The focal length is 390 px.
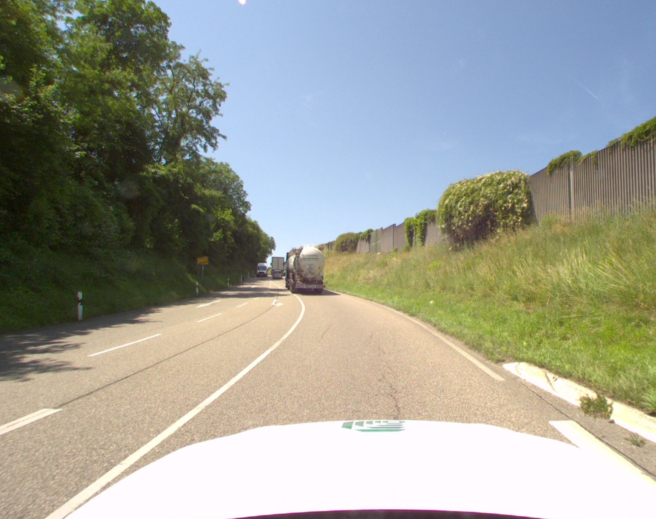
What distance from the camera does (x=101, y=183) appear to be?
94.6ft

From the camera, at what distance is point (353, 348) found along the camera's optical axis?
305 inches

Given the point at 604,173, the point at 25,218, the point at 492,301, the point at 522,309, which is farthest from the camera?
the point at 25,218

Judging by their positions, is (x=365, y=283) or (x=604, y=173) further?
(x=365, y=283)

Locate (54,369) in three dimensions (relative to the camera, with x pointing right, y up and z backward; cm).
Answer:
(-425, -173, -663)

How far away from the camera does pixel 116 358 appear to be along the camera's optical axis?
7.53 m

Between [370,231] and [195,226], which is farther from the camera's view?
[370,231]

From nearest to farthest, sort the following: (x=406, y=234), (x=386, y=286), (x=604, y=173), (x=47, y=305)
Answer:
(x=604, y=173), (x=47, y=305), (x=386, y=286), (x=406, y=234)

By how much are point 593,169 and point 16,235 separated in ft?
78.0

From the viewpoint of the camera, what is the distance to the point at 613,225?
1097 centimetres

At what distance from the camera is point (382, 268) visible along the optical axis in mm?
36788

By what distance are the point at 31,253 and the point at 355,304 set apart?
45.4 ft

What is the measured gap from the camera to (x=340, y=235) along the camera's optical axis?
233 feet

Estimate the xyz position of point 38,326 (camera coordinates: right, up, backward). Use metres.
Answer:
(-8.59, -2.03, -12.71)

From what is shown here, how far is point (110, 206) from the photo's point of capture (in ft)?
86.7

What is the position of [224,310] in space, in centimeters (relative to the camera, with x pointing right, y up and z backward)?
(-439, -223, -1759)

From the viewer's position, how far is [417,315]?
44.7 ft

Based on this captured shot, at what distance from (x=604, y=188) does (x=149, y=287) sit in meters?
24.3

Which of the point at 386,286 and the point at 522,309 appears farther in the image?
the point at 386,286

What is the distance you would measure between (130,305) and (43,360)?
1291cm

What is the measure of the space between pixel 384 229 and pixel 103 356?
43563mm

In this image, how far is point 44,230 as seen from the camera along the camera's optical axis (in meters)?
19.2

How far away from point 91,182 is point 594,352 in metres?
28.2
